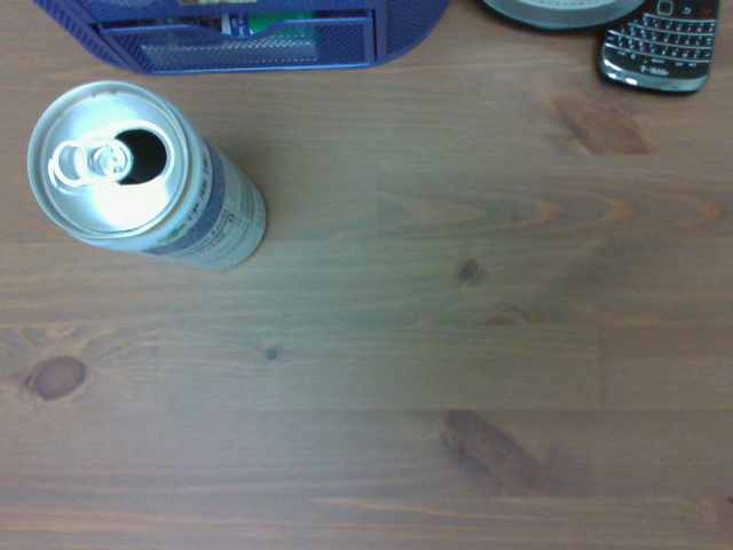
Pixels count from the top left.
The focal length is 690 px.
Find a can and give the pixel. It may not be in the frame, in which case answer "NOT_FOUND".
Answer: (143,178)
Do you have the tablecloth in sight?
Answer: No.
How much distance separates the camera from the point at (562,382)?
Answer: 36.1 centimeters.
